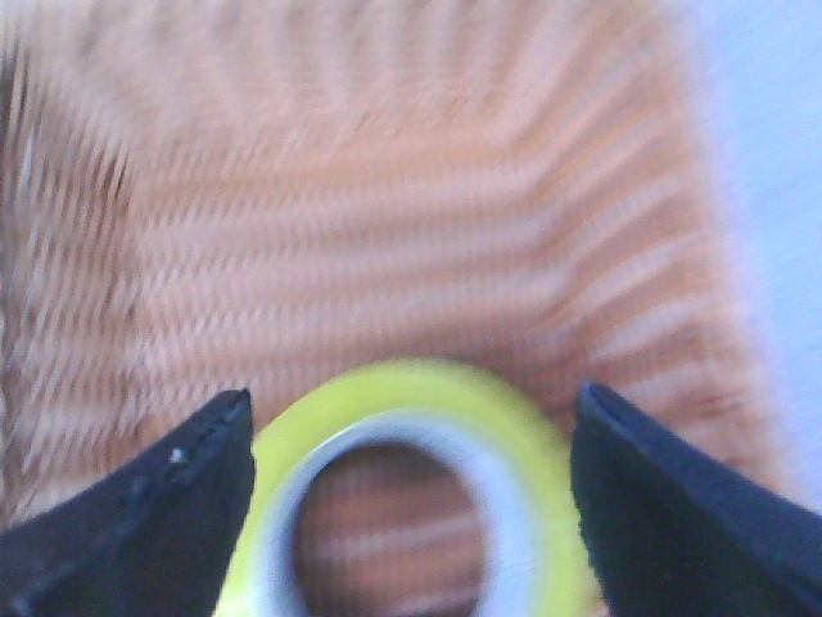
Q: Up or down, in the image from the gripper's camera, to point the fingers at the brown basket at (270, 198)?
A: up
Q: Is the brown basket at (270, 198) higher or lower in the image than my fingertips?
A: higher
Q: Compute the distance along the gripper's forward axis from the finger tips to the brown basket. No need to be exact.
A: around 6 inches
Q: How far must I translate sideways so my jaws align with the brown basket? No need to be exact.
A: 2 inches to the left
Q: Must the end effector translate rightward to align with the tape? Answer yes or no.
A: yes
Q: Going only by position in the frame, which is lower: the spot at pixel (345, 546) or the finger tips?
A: the spot at pixel (345, 546)
